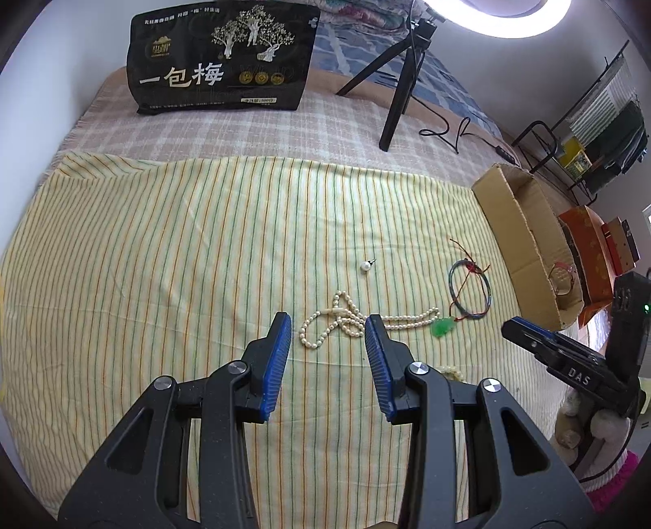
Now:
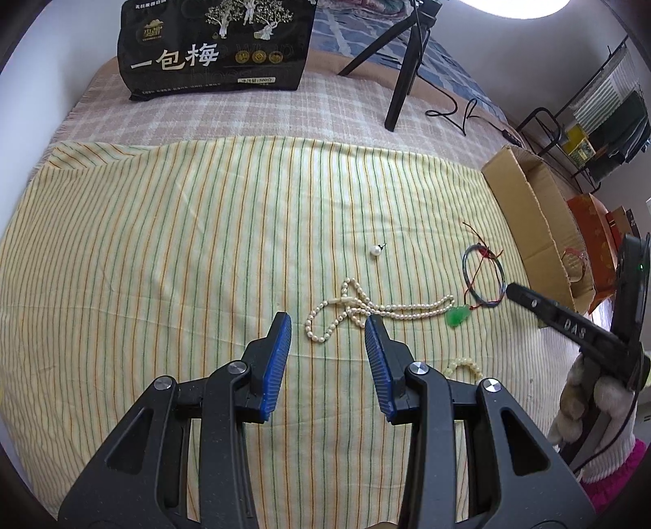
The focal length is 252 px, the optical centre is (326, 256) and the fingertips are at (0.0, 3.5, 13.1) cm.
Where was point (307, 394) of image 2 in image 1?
[300, 395]
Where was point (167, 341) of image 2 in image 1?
[174, 344]
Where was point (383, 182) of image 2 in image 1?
[374, 202]
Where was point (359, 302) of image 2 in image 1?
[349, 313]
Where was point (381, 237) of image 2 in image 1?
[371, 254]
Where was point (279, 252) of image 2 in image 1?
[277, 266]
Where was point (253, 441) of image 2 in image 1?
[251, 438]
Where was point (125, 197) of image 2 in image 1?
[135, 209]
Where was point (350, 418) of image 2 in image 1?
[339, 418]
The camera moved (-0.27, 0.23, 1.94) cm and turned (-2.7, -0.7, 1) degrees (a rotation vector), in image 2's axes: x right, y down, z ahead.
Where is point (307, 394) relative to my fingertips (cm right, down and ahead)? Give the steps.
Match in image 1: (300, 395)
Lens distortion: too large to triangulate
Depth by eye ≈ 15.3 cm
Right of the camera ≈ -1.3 cm
Down from the camera ≈ 9.4 cm
From the fingertips = (right, down, depth) - fingertips = (-1.3, 9.4, 15.3) - (0.0, 3.5, 13.1) = (-1.3, 5.9, 2.2) cm
If I closed now, would that point be between the fingertips? no
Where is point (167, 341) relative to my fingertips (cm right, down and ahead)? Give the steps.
Match in image 1: (174, 344)
Lens distortion: significant, but it mostly cancels in the depth
With the camera's turn undone = (174, 344) rotated by (2.7, 0.7, -1) degrees = (182, 333)
Shift in x = 182 - 167 = 15 px
Pixels from centre = 182 - 326 = -144 px
Depth = (focal length × move right - pixels from centre × move ahead) / shift = (252 × (-0.27) - (-144) × 1.94) / 15 = (-68.04 - (-279.36)) / 15 = 211.32 / 15 = 14.1 cm
Right of the camera ≈ -11.0 cm
Down from the camera ≈ 5.9 cm
From the fingertips = (right, down, depth) - fingertips = (-11.0, 5.9, 14.1) - (0.0, 3.5, 13.1) = (-11.0, 2.4, 1.0) cm
If I closed now, would that point be between the fingertips? no
